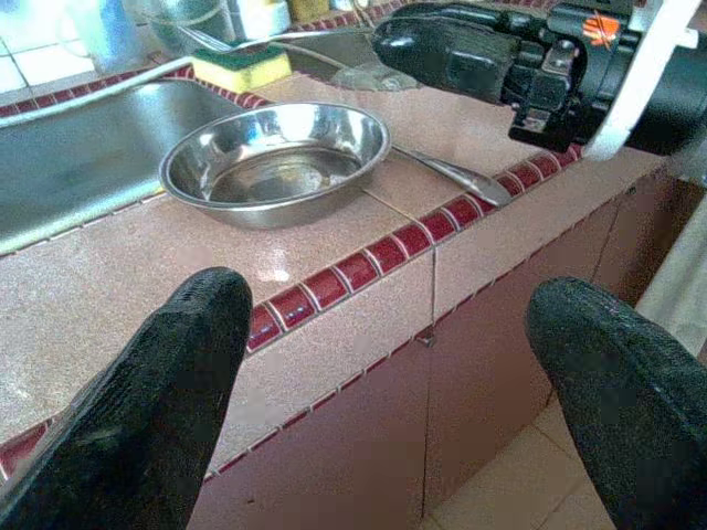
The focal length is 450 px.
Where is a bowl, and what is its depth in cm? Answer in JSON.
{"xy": [276, 156], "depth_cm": 33.3}
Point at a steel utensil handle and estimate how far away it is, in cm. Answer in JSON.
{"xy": [454, 175], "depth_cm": 28.3}
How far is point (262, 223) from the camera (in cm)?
25.1
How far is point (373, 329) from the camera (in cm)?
25.0
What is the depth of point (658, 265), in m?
0.826
